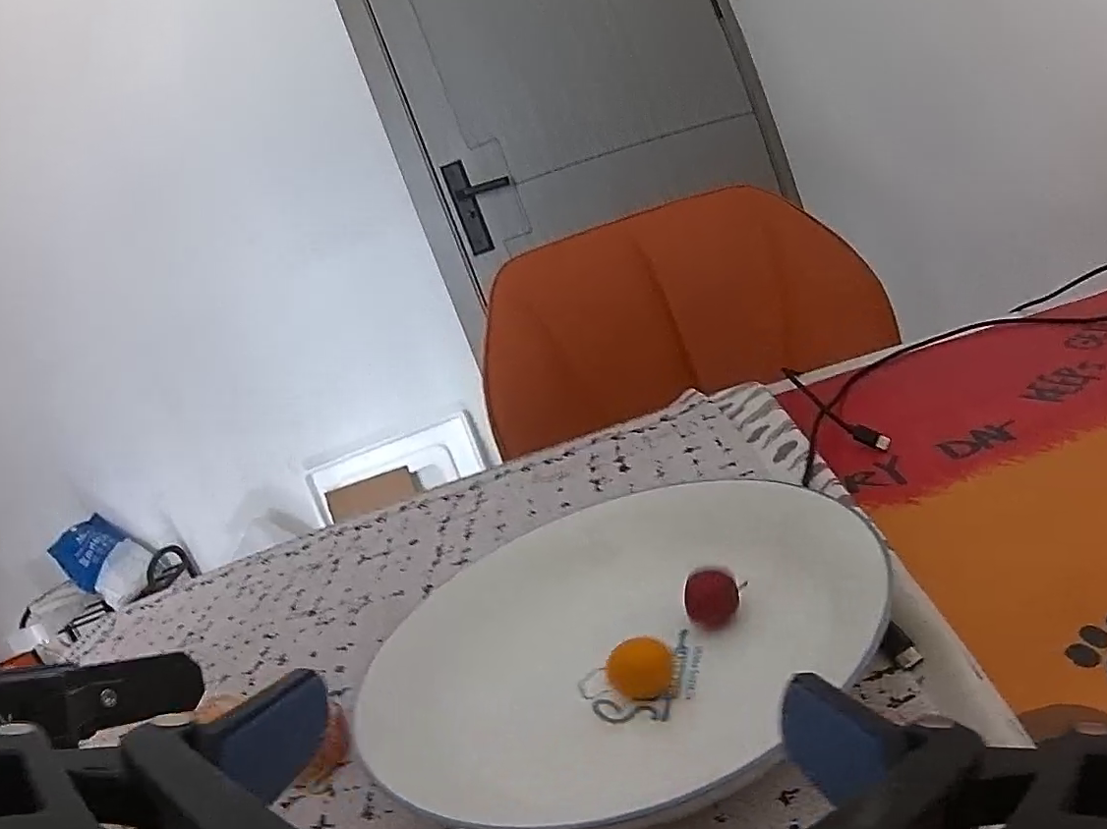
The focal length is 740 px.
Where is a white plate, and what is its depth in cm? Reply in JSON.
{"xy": [478, 724], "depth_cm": 28.3}
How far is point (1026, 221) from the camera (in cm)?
78.3
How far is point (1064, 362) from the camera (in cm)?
40.9
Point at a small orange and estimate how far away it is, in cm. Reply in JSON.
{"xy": [641, 662], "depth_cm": 26.3}
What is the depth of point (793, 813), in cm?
19.7
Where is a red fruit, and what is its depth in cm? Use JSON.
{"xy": [713, 587], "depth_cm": 28.6}
